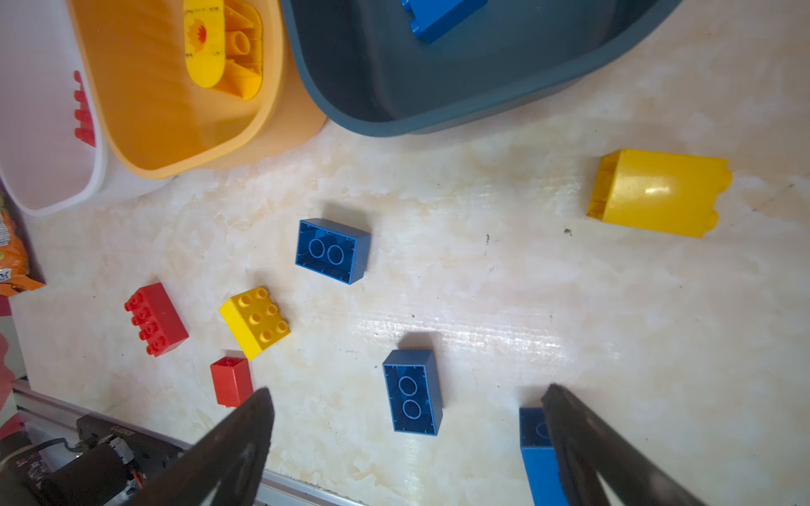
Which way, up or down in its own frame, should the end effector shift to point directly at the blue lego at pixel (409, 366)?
Go down.
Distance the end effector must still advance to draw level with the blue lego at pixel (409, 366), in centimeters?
7.5 centimeters.
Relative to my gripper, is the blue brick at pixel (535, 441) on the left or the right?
My answer: right.
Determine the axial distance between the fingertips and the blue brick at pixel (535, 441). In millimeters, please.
35 millimeters in the pointing direction.
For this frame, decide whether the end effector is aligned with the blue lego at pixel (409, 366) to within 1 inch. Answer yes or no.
no
